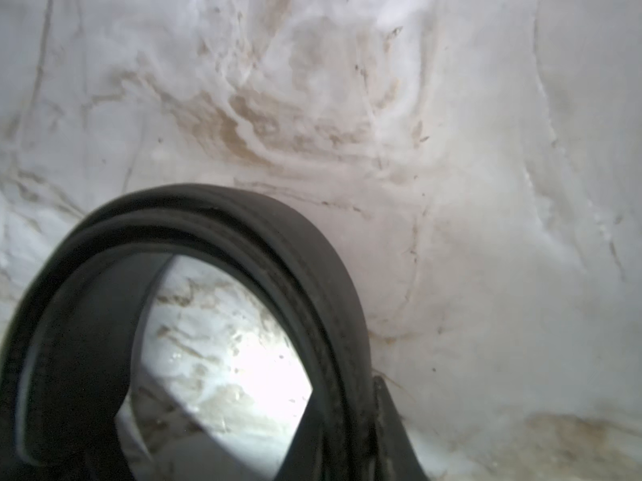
Relative to the gripper, how far over to the left or right is the black belt? left by 10.5 centimeters
